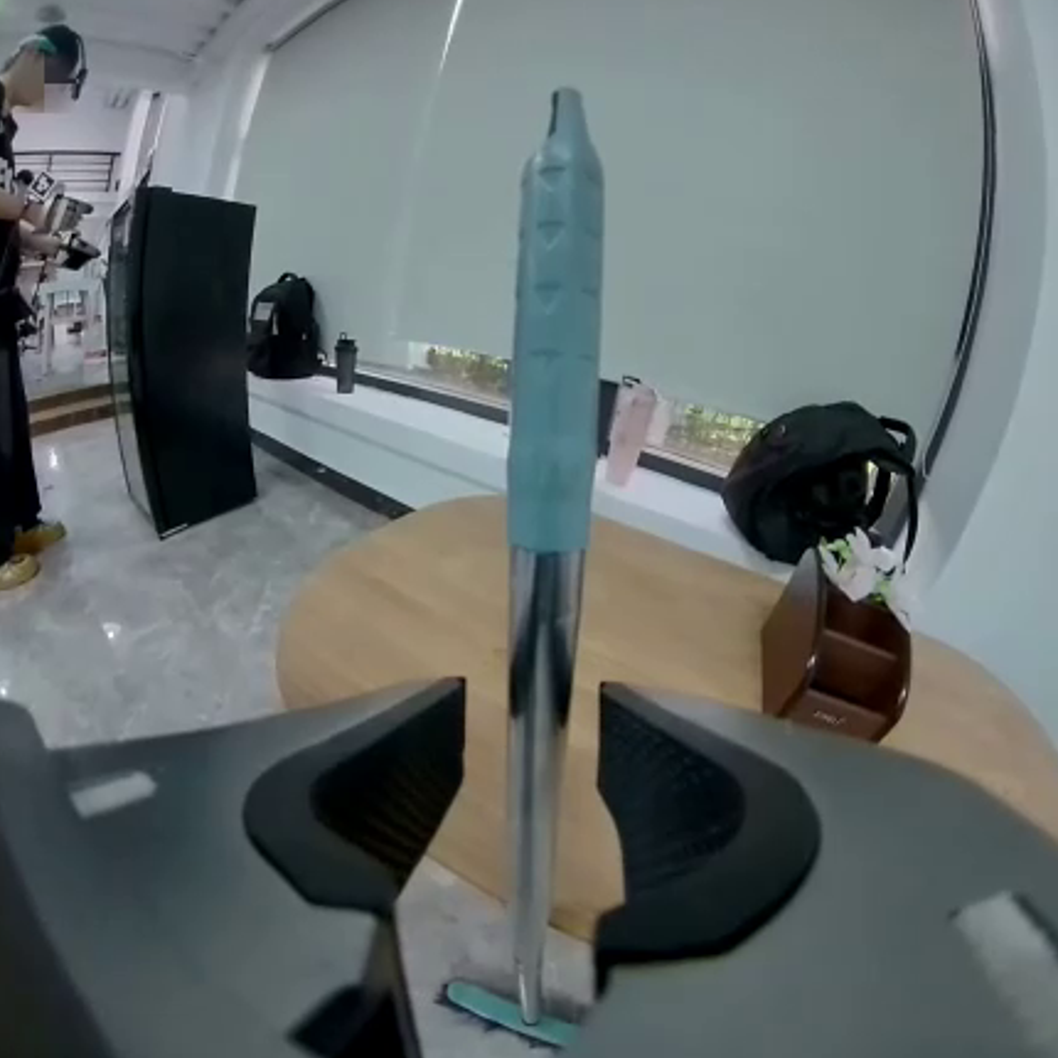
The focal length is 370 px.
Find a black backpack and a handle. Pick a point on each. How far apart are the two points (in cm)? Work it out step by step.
Black backpack: at (284, 326), depth ≈ 138.0 cm
Handle: at (552, 461), depth ≈ 7.8 cm
Gap across the image ≈ 137.0 cm
Depth gap = 138.0 − 7.8 = 130.2 cm
Straight-line distance = √(gap across the image² + depth gap²) = √(137.0² + 130.2²) = 189.0 cm
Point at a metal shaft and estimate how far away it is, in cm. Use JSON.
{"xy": [544, 579], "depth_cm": 8.5}
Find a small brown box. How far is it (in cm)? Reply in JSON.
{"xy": [835, 658], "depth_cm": 25.2}
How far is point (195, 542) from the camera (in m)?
0.972
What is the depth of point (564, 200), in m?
0.066
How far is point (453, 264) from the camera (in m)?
1.088
